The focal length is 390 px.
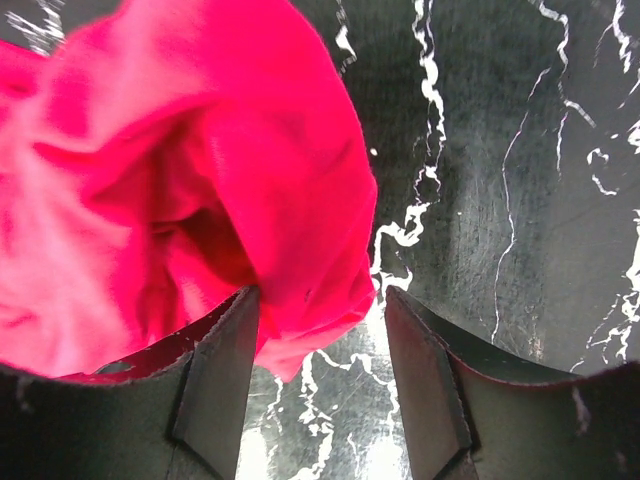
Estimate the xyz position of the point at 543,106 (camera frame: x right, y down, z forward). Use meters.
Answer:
(0.097, -0.061, 0.171)

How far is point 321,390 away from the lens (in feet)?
0.71

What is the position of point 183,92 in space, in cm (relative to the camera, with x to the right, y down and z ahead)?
(-4.4, -4.8, 12.3)

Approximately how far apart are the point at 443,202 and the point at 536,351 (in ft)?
0.30

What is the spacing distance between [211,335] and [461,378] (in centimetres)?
5.8

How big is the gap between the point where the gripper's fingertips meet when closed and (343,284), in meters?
0.02

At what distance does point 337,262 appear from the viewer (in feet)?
0.51

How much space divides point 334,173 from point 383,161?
0.05 metres

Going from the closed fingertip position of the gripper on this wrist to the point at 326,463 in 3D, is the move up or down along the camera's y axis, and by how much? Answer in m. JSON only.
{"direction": "down", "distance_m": 0.109}

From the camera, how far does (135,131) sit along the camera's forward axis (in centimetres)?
12.6

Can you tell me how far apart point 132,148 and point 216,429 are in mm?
95

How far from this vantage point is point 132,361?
7.9cm

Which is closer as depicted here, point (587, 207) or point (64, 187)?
point (64, 187)

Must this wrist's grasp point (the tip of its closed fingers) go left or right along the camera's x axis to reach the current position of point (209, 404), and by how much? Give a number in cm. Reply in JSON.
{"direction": "left", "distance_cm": 2.4}

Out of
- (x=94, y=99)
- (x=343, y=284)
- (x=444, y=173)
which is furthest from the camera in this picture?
(x=444, y=173)

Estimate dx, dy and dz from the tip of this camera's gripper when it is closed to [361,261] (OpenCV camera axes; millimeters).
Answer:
(17, -12, 13)

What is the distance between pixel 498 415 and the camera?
0.178 feet

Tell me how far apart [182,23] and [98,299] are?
0.10 m

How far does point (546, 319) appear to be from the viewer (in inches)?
7.56

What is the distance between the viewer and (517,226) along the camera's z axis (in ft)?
0.60

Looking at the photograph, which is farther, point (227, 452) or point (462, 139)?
point (462, 139)

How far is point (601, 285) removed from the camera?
185 millimetres

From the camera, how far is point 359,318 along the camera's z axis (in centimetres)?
17.5

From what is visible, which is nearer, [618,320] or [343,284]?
[343,284]

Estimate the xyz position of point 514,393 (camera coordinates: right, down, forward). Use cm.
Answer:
(2.4, 1.9, 4.9)

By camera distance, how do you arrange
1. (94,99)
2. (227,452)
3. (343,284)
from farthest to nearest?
(343,284) → (94,99) → (227,452)
